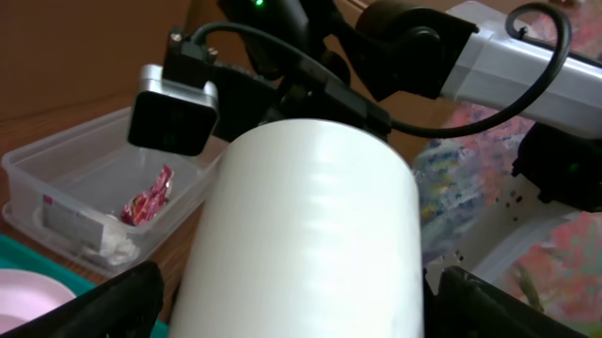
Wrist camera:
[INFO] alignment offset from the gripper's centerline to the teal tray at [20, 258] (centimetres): left: 33.2, down: 17.9
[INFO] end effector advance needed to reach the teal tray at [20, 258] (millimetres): 203
